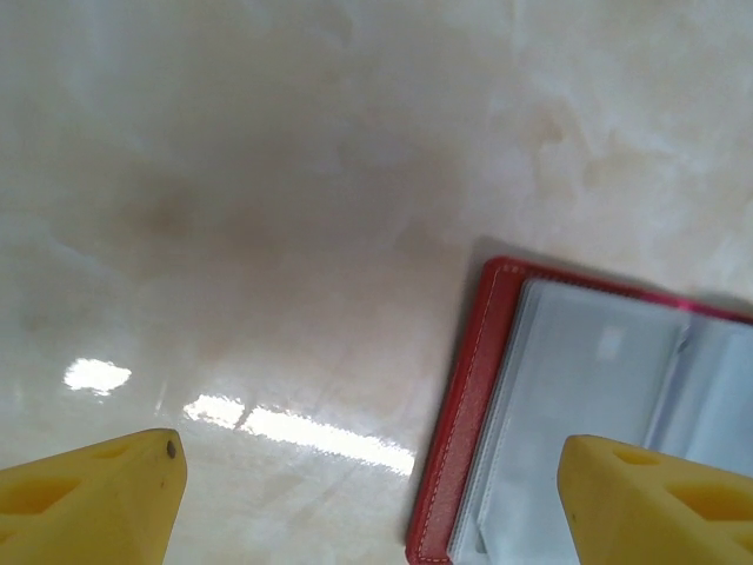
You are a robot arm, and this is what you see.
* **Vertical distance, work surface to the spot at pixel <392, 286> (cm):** 0.0
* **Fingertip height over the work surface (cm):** 4.6
